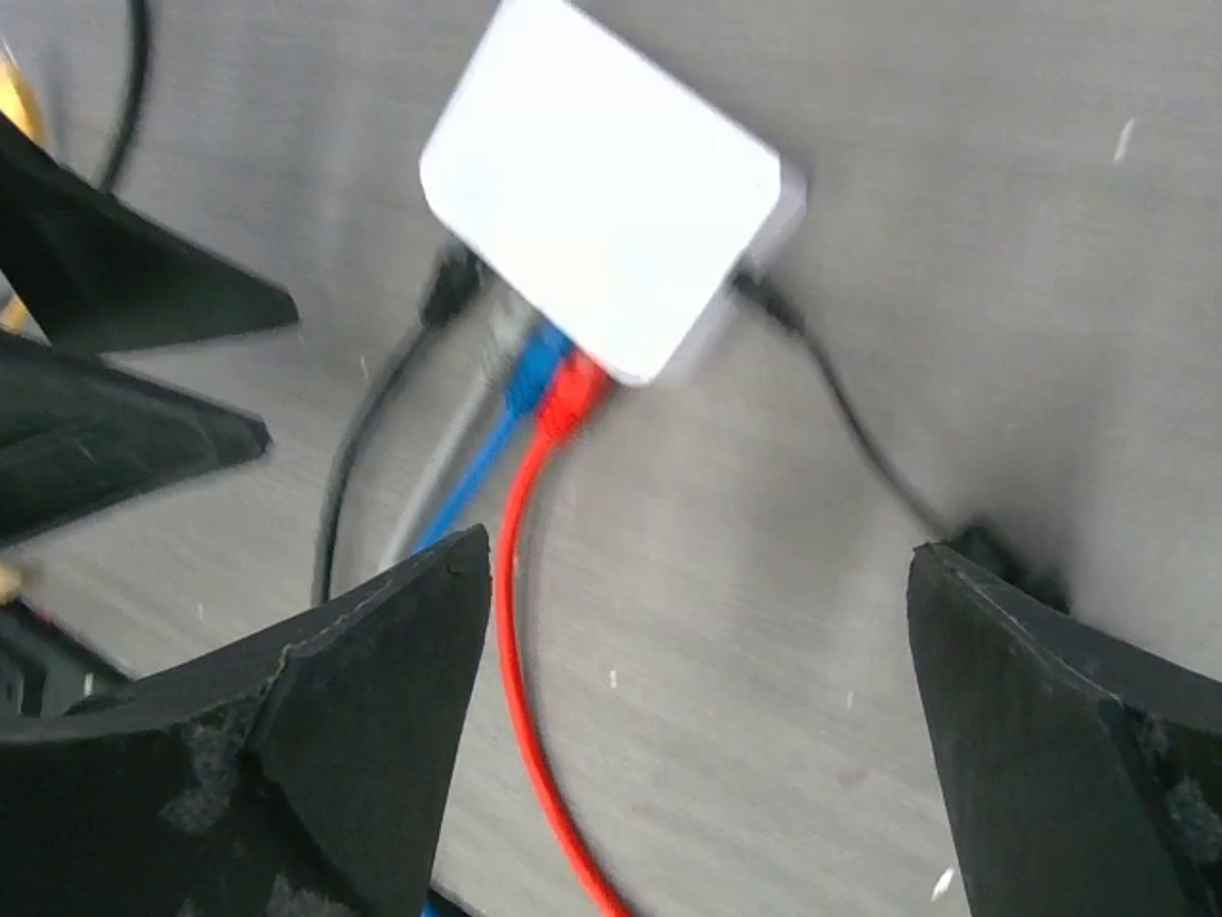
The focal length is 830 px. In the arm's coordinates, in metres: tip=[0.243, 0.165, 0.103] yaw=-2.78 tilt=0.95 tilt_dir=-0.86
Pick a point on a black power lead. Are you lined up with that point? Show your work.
Black power lead: at (461, 272)
Going straight down, the gripper lands at: (835, 519)
Offset right in the image ≈ -0.127 m
Offset up in the image ≈ 0.078 m
Image right, in the arm's axes = (cos(yaw), sin(yaw)) = (cos(-2.78), sin(-2.78)) = (-0.935, -0.354)
Image up, in the arm's axes = (-sin(yaw), cos(yaw)) = (0.354, -0.935)
Move = offset right · image right + offset up · image up = -0.127 · (-0.935, -0.354) + 0.078 · (0.354, -0.935) = (0.146, -0.028) m
New position = tip + move = (0.243, 0.165) + (0.146, -0.028) = (0.389, 0.137) m
Distance to move = √(0.146² + (-0.028)²) = 0.149 m
Lined up (within 0.02 m)? 0.149 ≥ 0.02, so no
